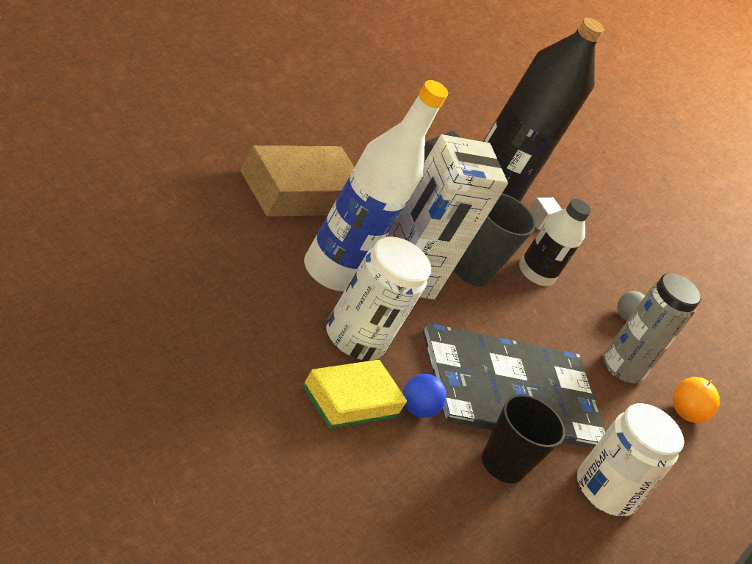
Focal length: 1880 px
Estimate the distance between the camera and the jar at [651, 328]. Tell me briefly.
Its depth is about 2.38 meters.
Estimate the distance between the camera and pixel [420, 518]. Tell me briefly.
Its depth is about 2.10 meters.
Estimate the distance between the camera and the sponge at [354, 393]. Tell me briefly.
Its depth is about 2.15 meters.
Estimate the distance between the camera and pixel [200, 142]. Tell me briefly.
Its depth is about 2.42 meters.
